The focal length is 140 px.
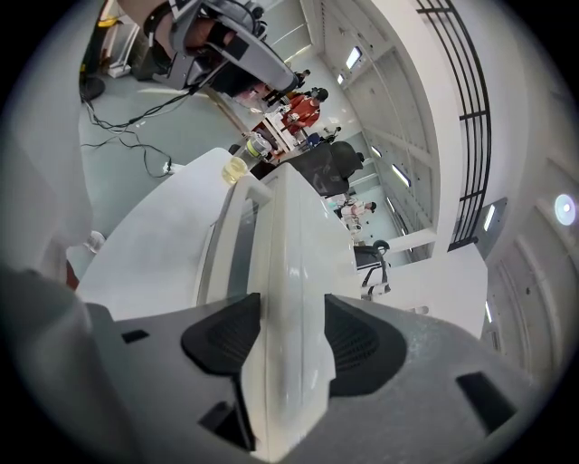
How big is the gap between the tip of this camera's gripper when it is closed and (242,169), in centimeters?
36.7

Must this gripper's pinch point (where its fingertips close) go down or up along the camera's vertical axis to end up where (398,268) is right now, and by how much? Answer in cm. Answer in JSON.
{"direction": "down", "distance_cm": 103.9}

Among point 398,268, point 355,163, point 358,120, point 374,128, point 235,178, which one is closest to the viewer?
point 235,178

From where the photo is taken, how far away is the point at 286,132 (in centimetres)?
169.6

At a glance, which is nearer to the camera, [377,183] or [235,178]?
[235,178]

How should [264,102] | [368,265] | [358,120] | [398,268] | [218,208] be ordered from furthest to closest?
[358,120]
[264,102]
[398,268]
[368,265]
[218,208]

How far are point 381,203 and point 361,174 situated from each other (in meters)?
1.80

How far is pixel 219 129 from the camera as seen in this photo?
1366mm

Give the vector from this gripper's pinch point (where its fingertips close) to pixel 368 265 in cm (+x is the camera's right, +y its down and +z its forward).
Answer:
(149.7, 67.5, 221.8)

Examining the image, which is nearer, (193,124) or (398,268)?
(193,124)

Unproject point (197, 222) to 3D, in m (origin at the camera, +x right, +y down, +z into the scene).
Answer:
(-0.222, -0.010, 0.288)

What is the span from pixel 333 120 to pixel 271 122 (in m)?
5.71

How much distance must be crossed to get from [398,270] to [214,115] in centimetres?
484.1

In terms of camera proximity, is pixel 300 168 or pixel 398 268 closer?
pixel 300 168

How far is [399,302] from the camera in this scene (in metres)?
2.38

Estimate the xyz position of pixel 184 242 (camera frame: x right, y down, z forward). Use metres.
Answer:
(-0.231, 0.034, 0.251)

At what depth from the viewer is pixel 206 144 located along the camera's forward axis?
1159 millimetres

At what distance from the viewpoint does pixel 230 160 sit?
0.37 metres

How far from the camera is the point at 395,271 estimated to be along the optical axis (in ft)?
9.56

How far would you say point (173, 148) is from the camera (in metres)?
0.85

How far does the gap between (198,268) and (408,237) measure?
3536 mm

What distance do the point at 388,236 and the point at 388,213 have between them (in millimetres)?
1141

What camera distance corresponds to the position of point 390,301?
253.7 centimetres

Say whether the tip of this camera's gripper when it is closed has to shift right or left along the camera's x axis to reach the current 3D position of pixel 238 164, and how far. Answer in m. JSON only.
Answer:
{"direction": "left", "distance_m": 0.143}

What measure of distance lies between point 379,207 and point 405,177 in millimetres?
3525

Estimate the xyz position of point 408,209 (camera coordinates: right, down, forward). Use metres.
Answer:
(4.418, -0.635, 4.118)

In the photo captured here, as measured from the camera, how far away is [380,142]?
13.293 feet
